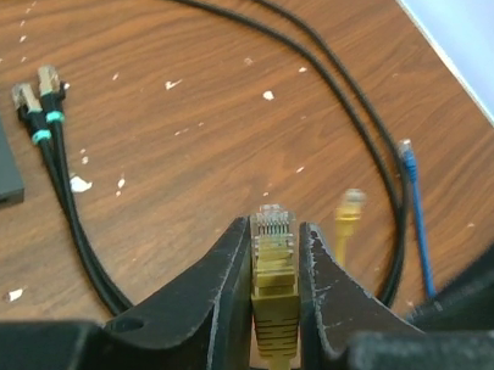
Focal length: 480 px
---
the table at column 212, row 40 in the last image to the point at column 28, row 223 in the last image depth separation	11.3 cm
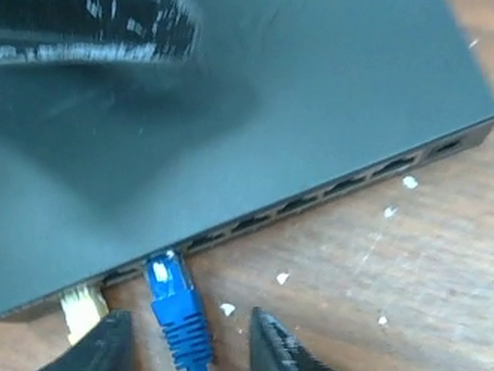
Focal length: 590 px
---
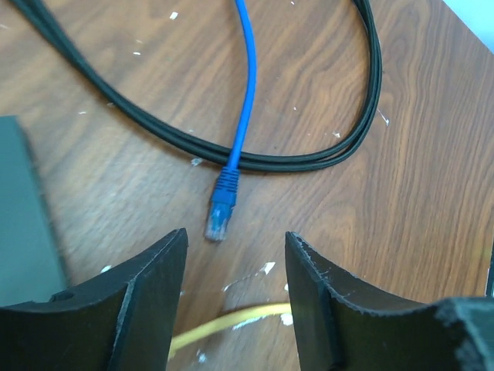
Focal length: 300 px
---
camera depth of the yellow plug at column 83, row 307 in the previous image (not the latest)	17.4 cm
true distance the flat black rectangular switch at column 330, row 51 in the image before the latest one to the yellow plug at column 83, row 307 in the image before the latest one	10.4 cm
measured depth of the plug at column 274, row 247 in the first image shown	12.7 cm
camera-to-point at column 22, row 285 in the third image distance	12.6 cm
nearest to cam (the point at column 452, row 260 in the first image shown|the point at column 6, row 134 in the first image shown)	the point at column 6, row 134 in the first image shown
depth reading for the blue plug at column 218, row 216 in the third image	18.1 cm
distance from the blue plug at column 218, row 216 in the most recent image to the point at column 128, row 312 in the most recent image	10.6 cm
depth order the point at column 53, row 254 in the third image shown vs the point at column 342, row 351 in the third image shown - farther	the point at column 53, row 254 in the third image shown
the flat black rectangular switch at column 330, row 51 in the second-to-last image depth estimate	17.1 cm
